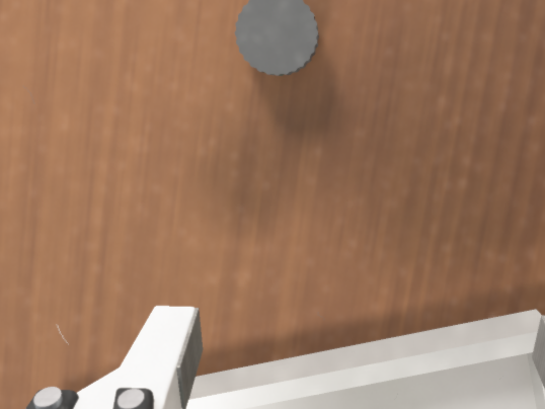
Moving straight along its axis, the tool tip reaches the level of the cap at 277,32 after four centimetres.
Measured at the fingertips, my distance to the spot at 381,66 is seven centimetres.
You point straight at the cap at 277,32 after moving two centimetres left and six centimetres up.
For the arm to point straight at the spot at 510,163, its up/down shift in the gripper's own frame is two centimetres up.
